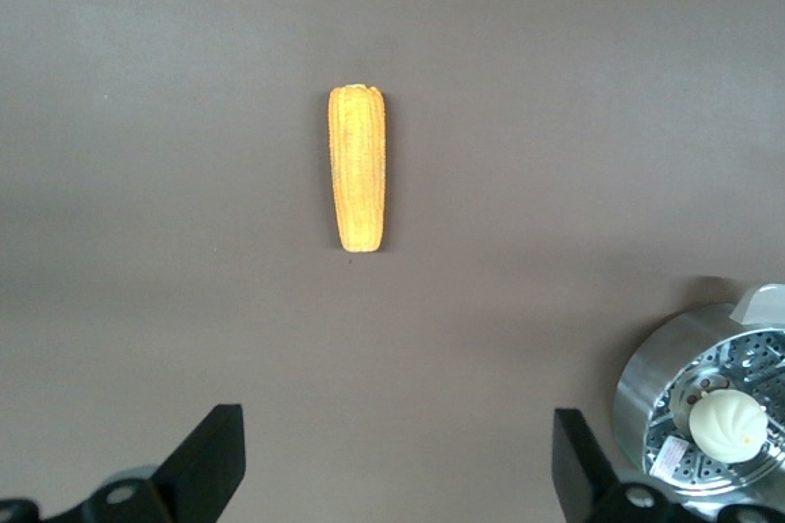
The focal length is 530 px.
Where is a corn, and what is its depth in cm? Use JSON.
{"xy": [357, 114], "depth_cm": 46.1}
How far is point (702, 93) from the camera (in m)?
0.525
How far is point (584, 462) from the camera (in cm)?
11.8
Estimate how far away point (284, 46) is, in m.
0.489
